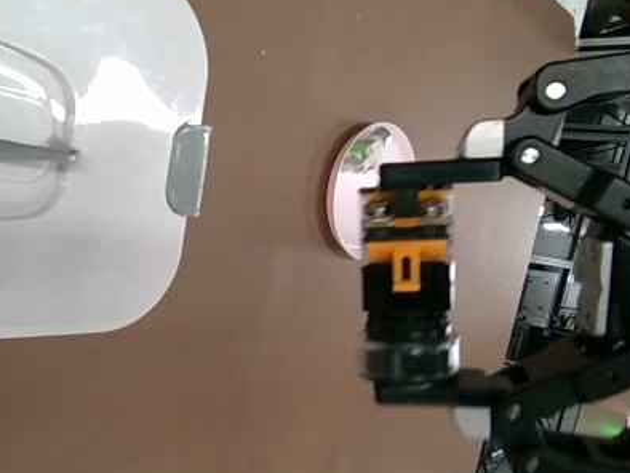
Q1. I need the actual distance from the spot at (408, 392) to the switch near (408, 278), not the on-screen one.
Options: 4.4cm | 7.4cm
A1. 4.4cm

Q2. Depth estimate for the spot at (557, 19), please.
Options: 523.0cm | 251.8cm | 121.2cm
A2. 121.2cm

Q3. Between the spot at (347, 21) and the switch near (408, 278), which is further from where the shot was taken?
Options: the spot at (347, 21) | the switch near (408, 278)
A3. the spot at (347, 21)

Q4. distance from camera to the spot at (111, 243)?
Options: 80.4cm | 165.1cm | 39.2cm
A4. 39.2cm

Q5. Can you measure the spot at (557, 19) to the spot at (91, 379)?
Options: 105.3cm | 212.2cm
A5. 105.3cm

